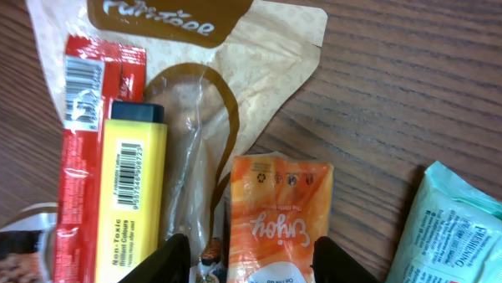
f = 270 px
Question: Compared with the orange sachet @ (x=276, y=218), does the brown pouch have more room between it and the photo's bottom edge?
Answer: Yes.

Question: If you widened the canvas to add room next to the teal packet @ (x=465, y=234) on the side away from the brown pouch, which edge would you extend, left or right?
Answer: Right.

Question: Would the left arm have the shorter reach to the yellow barcoded box @ (x=132, y=192), if arms stood at the photo's left and right edges?
Answer: Yes.

Question: Treating the image as a 2D array with row 0 at the bottom, is the teal packet @ (x=465, y=234) in a lower-numbered row than the brown pouch?
Answer: Yes.

Question: If the wrist camera rolled 180 degrees about its lens axis, on which side of the brown pouch would the teal packet @ (x=465, y=234) appear, right or left?
Answer: Left.

